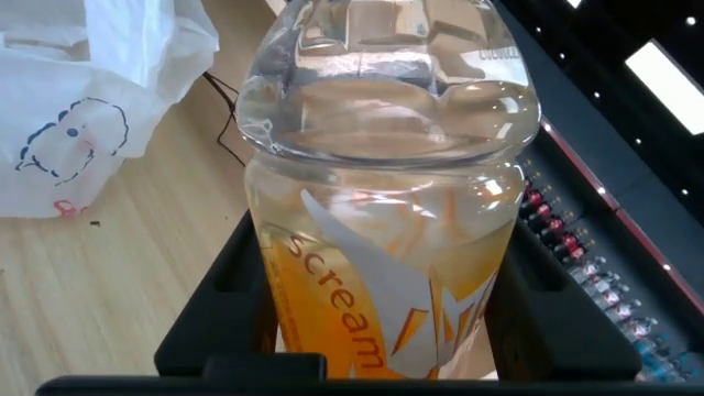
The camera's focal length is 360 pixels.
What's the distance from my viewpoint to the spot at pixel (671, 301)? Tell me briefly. That's 152 centimeters.
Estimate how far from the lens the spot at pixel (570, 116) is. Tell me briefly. Roughly 164 centimeters from the viewpoint.
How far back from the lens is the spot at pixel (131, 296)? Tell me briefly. Roughly 22 centimeters from the viewpoint.
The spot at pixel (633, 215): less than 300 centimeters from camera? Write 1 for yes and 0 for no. 1
